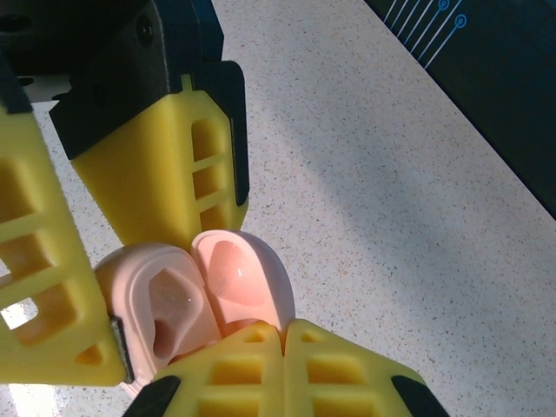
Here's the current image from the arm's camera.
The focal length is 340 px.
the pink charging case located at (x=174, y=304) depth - 8.1 cm.
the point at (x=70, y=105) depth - 10.6 cm.
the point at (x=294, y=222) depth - 41.2 cm.
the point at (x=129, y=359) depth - 7.5 cm.
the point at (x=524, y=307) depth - 42.0 cm.
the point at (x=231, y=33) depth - 50.7 cm.
